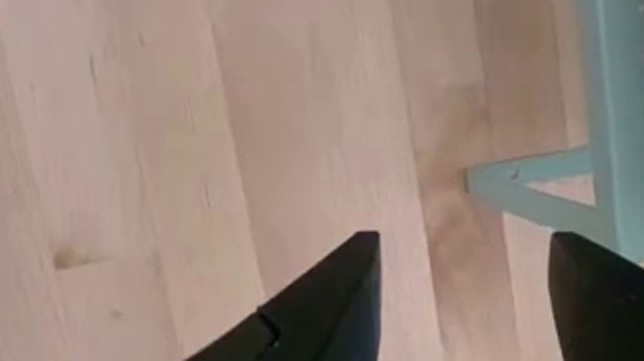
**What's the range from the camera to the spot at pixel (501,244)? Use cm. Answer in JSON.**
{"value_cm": 36.6}

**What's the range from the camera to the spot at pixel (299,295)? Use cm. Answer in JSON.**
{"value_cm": 8.0}

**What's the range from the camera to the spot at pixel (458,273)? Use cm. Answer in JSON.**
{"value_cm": 36.4}

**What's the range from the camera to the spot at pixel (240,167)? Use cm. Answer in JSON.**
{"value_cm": 33.8}

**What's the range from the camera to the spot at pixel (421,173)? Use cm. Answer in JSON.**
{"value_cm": 35.3}

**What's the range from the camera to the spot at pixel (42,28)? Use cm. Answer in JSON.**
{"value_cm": 31.6}

